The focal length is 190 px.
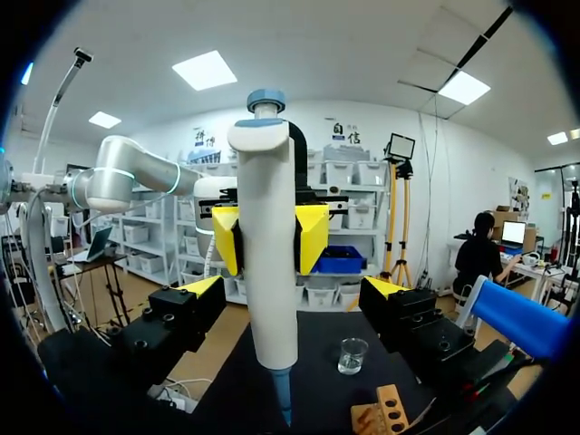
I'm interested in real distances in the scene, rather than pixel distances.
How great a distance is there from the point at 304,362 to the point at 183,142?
123.72 inches

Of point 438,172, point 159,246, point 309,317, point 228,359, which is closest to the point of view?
point 228,359

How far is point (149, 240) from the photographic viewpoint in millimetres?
2506

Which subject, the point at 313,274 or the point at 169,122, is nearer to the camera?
the point at 313,274

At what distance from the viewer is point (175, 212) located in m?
1.96

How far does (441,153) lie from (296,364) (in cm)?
303.4

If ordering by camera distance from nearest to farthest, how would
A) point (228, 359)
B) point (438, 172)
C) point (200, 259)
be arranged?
point (228, 359) < point (200, 259) < point (438, 172)

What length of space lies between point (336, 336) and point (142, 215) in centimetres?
294.9

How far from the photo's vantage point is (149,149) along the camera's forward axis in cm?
259.9

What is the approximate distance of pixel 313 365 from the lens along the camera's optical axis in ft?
1.21

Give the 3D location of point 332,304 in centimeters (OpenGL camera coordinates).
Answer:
(40.3, -97.1, -182.0)

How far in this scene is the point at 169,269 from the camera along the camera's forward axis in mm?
2134

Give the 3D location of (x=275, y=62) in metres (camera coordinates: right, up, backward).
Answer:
(-0.184, 1.537, -1.535)

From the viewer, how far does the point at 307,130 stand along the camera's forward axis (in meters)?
2.30

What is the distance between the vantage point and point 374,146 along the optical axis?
86.92 inches

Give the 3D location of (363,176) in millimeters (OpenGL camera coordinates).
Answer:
(672, 340, -1733)

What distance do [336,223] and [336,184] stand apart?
1.278 ft

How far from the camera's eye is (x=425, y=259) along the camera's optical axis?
2121 mm

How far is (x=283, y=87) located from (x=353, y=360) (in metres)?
2.54

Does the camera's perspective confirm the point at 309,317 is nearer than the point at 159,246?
Yes

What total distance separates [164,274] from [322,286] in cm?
222.9

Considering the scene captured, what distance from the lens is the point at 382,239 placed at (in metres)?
2.13
